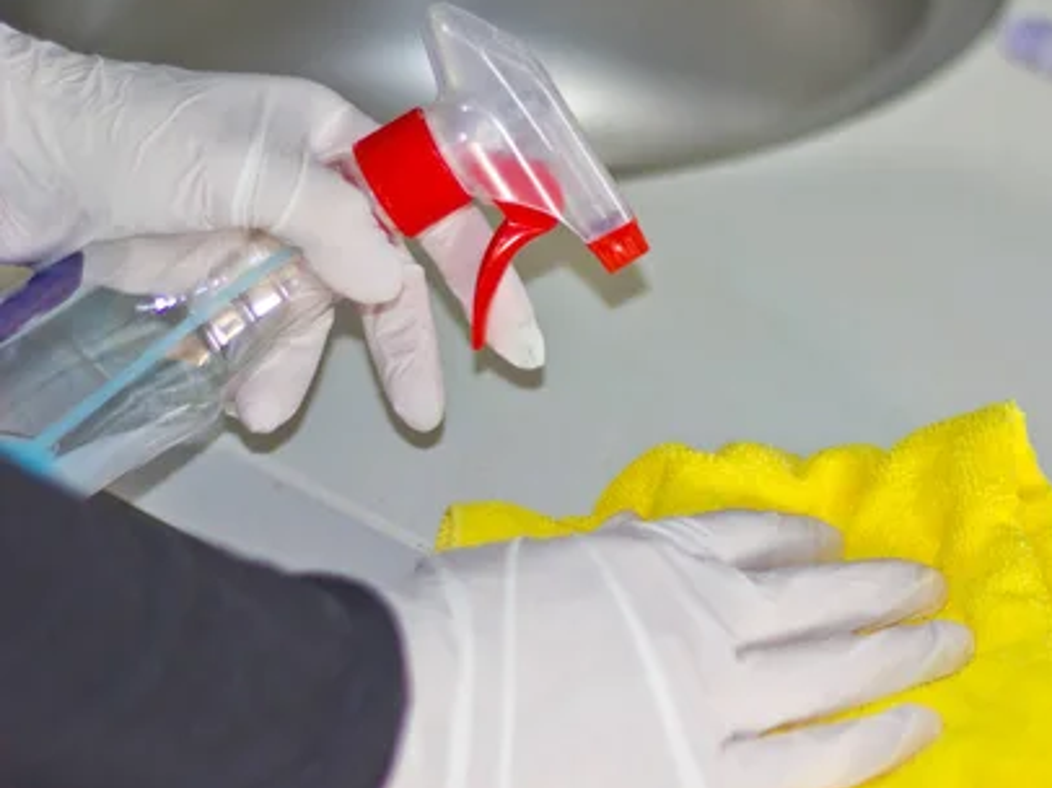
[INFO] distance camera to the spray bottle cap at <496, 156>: 864 mm
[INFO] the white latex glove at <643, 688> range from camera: 769 mm
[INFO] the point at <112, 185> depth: 934 mm
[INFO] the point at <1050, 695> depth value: 780 mm
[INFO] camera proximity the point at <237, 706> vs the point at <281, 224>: The point at <237, 706>
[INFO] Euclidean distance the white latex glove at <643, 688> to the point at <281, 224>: 224 mm
